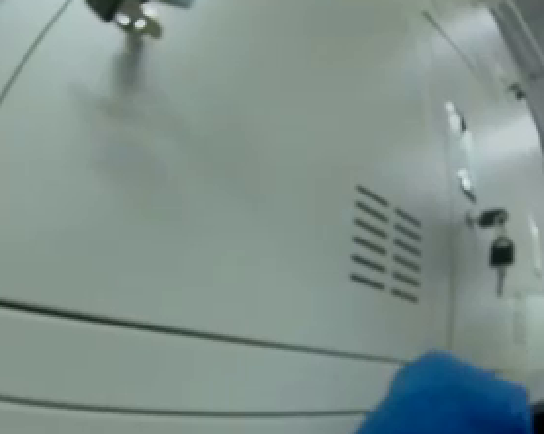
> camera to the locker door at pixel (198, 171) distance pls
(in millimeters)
129 mm
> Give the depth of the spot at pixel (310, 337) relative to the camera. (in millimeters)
130 mm
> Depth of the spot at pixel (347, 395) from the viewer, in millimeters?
130 mm
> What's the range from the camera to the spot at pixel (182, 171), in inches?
4.9 in
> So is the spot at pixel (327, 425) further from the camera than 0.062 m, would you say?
yes
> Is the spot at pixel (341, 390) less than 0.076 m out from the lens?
no
